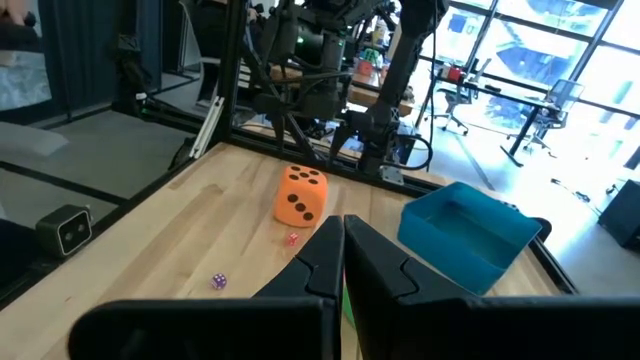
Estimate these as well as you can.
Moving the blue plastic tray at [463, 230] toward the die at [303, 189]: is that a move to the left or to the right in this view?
left
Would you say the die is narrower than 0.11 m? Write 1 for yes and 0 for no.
1
